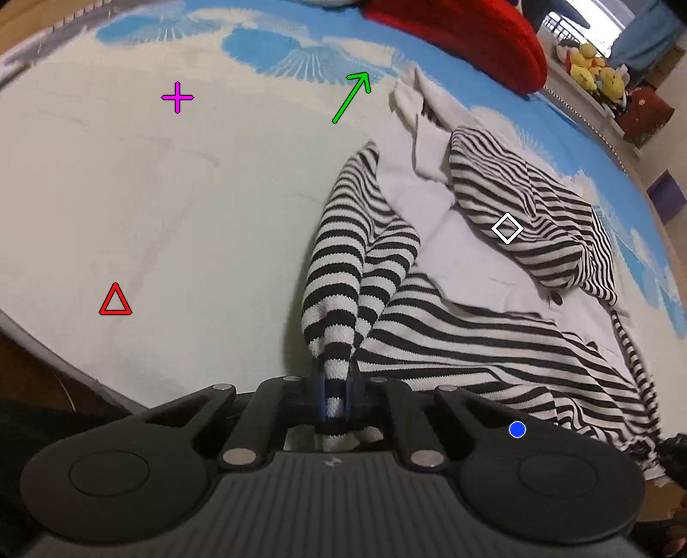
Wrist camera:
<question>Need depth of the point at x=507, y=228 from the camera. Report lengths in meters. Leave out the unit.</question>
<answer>0.306</answer>
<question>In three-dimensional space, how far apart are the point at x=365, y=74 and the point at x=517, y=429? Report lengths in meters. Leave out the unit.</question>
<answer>0.529</answer>
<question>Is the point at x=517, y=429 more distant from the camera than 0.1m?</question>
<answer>No</answer>
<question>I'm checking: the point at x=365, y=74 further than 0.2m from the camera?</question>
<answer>Yes</answer>
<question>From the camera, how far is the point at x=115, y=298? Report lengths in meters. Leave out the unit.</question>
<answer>0.186</answer>
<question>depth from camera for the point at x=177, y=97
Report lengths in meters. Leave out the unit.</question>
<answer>0.287</answer>
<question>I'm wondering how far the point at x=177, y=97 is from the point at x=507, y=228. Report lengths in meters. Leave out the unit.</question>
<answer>0.399</answer>
